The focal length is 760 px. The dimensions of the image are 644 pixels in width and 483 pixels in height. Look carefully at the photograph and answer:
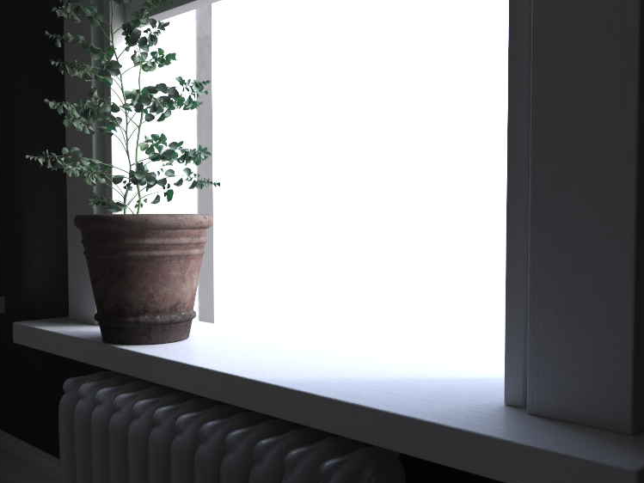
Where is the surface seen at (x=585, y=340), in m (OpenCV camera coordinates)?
(0.42, 0.16, 1.23)

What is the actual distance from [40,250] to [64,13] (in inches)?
45.0

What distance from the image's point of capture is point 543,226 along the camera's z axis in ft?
4.17

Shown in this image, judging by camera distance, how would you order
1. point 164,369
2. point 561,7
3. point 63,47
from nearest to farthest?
point 561,7 → point 164,369 → point 63,47

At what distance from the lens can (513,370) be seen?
4.43 ft

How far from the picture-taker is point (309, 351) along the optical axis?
74.4 inches

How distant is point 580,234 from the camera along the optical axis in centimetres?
123

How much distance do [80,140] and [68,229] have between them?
30 centimetres

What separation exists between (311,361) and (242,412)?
216 mm

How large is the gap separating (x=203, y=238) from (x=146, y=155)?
571mm

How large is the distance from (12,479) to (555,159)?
2.75 m

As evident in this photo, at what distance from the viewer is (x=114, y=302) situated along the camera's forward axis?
1.97m

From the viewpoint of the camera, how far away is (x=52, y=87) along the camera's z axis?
2.81 meters

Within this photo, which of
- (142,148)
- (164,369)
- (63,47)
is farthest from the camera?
(63,47)

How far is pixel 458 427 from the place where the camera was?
1217 millimetres

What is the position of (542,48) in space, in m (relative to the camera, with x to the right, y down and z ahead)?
(0.36, -0.32, 1.27)

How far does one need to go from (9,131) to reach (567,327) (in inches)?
101

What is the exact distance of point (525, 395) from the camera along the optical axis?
1.35m

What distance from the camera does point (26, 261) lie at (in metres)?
3.02

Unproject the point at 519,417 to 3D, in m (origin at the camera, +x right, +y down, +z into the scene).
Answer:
(0.33, 0.29, 1.28)

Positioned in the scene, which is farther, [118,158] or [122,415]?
[118,158]

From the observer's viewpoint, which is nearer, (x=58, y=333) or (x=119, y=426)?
(x=119, y=426)
